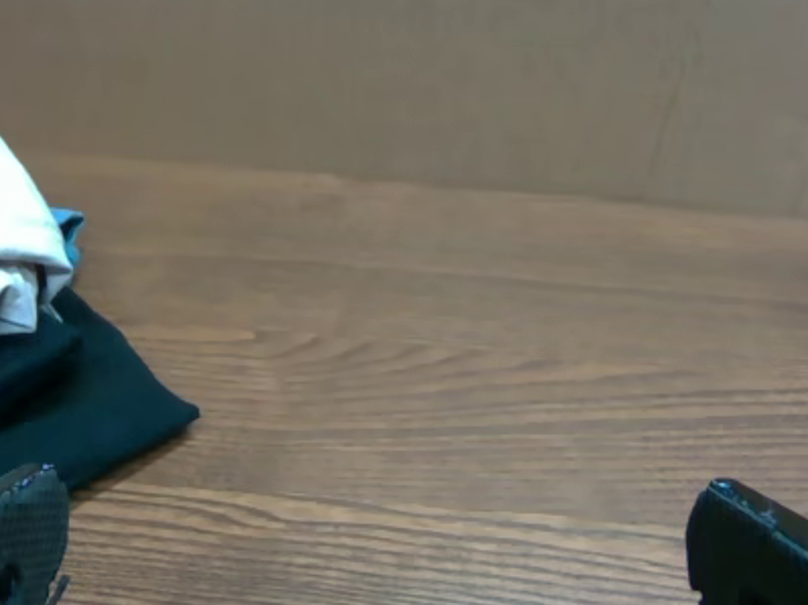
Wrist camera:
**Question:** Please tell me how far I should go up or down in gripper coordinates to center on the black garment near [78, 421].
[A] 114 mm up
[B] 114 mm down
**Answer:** [B] 114 mm down

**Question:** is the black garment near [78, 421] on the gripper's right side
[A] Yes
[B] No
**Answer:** [B] No

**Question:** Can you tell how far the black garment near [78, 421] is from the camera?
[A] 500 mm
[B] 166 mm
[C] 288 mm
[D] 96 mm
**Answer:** [C] 288 mm

